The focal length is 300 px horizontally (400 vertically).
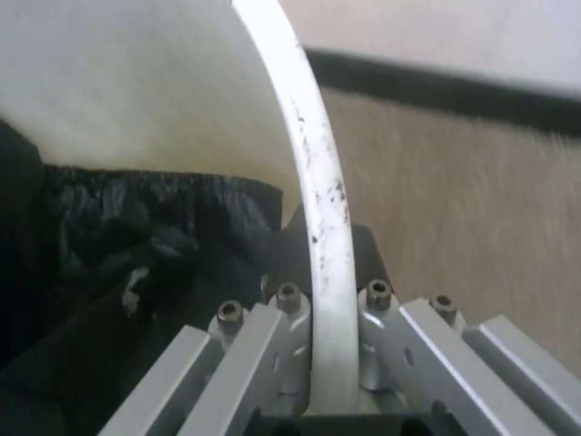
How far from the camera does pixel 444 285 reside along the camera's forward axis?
0.344 m

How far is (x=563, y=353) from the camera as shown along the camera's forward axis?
305 mm

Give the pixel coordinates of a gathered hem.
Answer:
[163,184]

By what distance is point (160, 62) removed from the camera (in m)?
0.149
